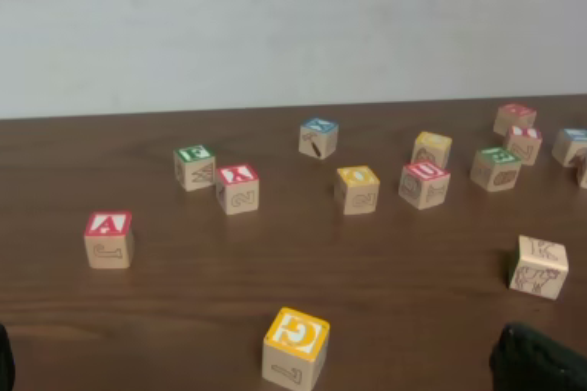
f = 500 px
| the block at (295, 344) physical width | 34 millimeters. |
